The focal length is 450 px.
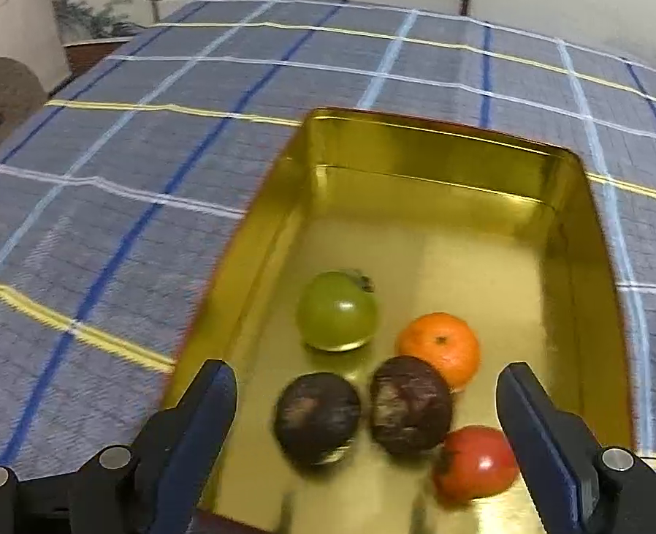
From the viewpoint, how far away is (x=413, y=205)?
0.280 m

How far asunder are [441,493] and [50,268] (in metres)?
0.262

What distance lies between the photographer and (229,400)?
106 mm

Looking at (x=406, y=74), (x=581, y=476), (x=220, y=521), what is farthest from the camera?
(x=406, y=74)

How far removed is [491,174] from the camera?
10.88 inches

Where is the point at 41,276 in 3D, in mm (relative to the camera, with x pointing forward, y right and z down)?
(250, -187, 8)

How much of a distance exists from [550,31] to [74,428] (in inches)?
39.29

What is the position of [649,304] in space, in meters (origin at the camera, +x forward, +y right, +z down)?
(0.220, 0.194, 0.025)

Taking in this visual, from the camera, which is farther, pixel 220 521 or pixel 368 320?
pixel 368 320

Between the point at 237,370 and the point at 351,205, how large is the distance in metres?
0.127

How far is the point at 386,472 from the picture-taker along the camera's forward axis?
0.581ft

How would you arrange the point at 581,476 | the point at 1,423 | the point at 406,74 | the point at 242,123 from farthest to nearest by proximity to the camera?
1. the point at 406,74
2. the point at 242,123
3. the point at 1,423
4. the point at 581,476

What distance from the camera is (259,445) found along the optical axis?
0.186m

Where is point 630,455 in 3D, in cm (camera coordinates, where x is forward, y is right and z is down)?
(6.8, 5.8, 3.8)

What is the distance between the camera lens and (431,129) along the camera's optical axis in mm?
263

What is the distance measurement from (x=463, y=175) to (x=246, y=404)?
19.6 cm

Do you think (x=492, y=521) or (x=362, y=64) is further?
(x=362, y=64)

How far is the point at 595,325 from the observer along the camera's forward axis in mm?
190

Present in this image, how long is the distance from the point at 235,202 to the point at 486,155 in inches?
6.51

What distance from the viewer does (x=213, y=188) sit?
0.298 m

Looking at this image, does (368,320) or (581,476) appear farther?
(368,320)

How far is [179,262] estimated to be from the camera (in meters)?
0.256

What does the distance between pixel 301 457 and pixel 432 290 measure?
11.7cm
